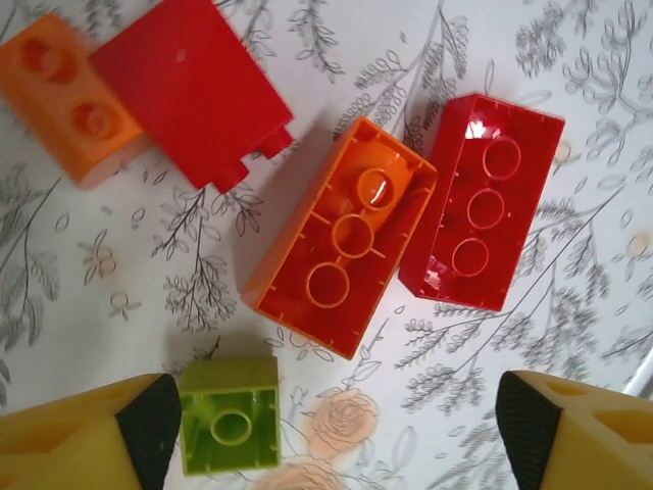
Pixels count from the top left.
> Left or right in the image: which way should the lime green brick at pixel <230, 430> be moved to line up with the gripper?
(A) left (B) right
(B)
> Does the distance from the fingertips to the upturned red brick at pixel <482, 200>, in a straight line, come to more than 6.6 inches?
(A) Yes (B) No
(B)
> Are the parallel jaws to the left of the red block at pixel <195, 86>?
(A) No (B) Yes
(A)
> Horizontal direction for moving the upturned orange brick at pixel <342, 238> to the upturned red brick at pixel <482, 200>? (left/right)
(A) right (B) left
(A)
